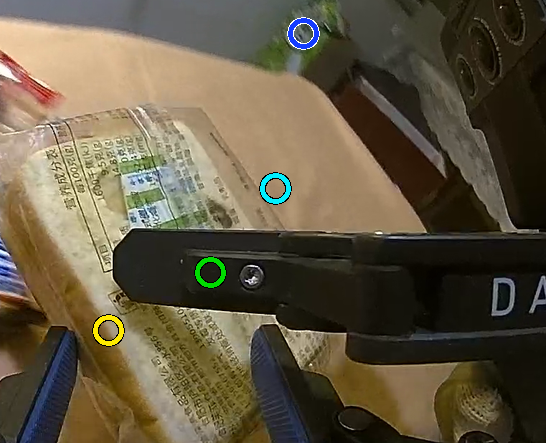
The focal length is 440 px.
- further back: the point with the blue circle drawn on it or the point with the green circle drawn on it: The point with the blue circle drawn on it.
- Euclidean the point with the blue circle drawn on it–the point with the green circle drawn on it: 936 mm.
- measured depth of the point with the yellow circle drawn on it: 98 mm.
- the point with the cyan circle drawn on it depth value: 334 mm.
